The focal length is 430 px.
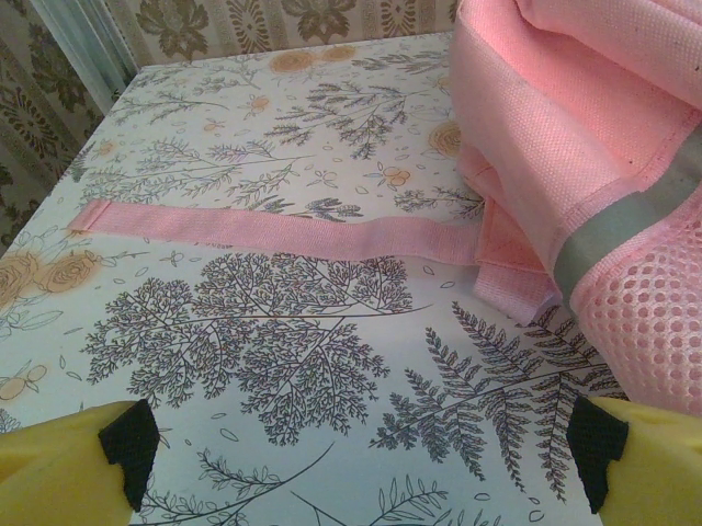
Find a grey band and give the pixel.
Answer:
[620, 225]

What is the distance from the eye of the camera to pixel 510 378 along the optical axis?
0.544 feet

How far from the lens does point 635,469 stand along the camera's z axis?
0.074m

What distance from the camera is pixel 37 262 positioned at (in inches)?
9.59

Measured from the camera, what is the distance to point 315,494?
148mm

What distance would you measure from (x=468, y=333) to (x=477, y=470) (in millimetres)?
54

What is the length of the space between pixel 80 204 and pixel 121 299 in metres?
0.098

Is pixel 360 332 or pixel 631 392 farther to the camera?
pixel 360 332

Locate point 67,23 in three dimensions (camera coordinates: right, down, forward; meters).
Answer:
(-0.252, -0.211, 0.372)

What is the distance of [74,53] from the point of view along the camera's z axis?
0.386 metres

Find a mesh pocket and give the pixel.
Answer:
(657, 319)

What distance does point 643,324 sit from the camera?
0.097m

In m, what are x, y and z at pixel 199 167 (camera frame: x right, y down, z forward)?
(-0.103, -0.064, 0.282)

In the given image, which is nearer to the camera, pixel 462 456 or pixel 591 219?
pixel 591 219

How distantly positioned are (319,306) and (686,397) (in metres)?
0.139

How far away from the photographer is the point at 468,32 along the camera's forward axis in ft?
0.463

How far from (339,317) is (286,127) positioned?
164 millimetres

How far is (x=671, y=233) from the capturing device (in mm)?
101

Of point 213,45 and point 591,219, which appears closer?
point 591,219

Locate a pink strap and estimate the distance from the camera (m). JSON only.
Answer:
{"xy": [274, 232], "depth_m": 0.234}
